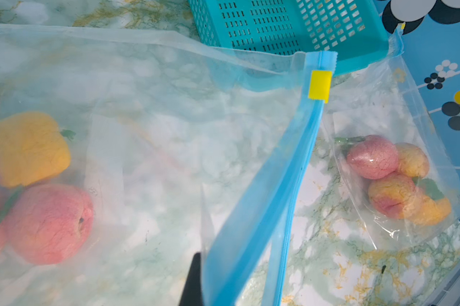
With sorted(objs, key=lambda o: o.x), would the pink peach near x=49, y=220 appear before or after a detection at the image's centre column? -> before
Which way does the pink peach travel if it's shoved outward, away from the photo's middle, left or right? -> left
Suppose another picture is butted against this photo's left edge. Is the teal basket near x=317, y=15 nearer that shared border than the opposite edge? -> no
